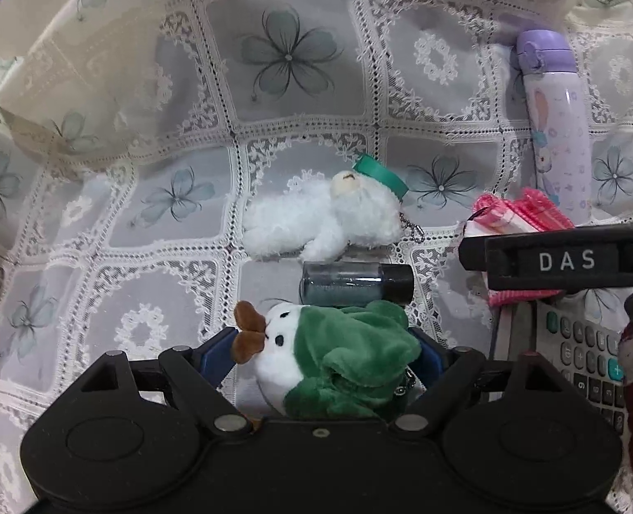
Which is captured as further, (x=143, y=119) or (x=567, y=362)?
(x=143, y=119)

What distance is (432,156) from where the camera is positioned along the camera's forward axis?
0.247 m

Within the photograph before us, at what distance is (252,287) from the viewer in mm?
204

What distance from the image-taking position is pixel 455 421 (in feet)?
0.182

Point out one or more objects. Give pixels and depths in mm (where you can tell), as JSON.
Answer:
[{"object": "fluffy white plush", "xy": [323, 218], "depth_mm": 208}, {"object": "calculator", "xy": [583, 363]}, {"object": "dark glitter vial", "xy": [356, 282], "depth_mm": 185}]

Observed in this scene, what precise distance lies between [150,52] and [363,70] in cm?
17.2

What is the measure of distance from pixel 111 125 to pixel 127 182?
0.063m

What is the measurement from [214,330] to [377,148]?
0.194m

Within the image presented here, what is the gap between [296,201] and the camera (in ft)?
0.717

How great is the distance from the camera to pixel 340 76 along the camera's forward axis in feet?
0.652

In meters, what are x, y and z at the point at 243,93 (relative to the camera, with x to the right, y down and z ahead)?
(-0.059, -0.131, 0.217)

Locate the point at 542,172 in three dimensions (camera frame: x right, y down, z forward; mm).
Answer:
(214, -82, 227)

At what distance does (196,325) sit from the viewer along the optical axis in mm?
185

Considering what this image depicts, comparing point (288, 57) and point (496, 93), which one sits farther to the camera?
point (496, 93)

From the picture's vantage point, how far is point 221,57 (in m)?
0.192

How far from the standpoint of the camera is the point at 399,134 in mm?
234

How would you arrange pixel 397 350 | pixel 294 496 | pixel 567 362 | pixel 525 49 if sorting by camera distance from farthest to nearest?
pixel 525 49, pixel 567 362, pixel 397 350, pixel 294 496

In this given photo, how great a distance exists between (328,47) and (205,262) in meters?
0.180
